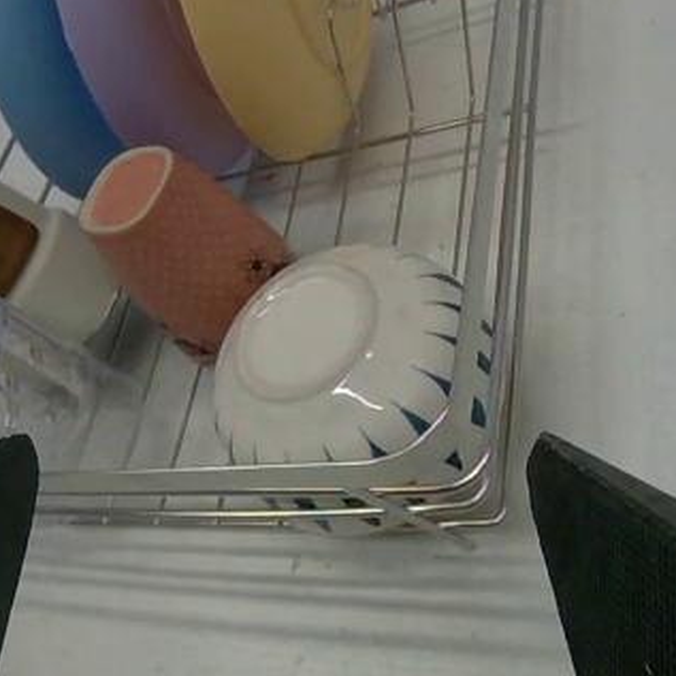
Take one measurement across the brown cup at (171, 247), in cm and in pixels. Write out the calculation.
Physical size ≈ 5.6 cm
Endpoints: (131, 295), (223, 188)
Size in pixels = sqrt((223 - 131)^2 + (295 - 188)^2) = 141 px
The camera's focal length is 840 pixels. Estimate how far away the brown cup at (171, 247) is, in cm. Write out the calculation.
Depth = focal length * physical size / size in pixels = 840 * 5.6 / 141 = 33.4 cm
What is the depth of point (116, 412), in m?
0.412
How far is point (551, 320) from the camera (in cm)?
33.4
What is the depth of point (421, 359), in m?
0.266
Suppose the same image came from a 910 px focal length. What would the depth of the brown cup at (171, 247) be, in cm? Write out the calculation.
Depth = focal length * physical size / size in pixels = 910 * 5.6 / 141 = 36.1 cm
